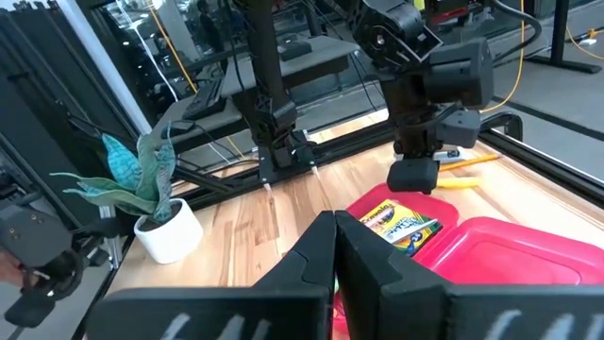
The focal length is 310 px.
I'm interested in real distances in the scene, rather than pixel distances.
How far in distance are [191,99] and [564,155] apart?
2.050m

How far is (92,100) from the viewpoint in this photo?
273.8 cm

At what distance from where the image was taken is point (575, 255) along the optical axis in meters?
0.332

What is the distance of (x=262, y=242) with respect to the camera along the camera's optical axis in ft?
1.690

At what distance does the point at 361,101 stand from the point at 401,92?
3.064 metres

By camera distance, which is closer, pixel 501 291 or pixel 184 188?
pixel 501 291

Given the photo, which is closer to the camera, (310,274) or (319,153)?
(310,274)

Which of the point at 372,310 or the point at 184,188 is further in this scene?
the point at 184,188

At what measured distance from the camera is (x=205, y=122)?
101.4 cm

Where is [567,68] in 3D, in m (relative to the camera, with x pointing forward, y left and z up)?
(2.659, -2.286, 0.889)

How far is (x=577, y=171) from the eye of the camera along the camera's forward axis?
0.415 m

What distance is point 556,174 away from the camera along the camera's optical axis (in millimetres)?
428

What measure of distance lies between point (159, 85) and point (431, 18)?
2.863 m

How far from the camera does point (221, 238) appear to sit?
557mm

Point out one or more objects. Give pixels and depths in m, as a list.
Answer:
- crayon box (401, 227): 0.405 m
- case (511, 255): 0.350 m

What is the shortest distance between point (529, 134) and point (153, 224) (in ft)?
7.559

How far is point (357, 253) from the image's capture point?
7.4cm

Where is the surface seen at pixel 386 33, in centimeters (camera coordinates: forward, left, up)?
(37.5, -9.7, 16.8)
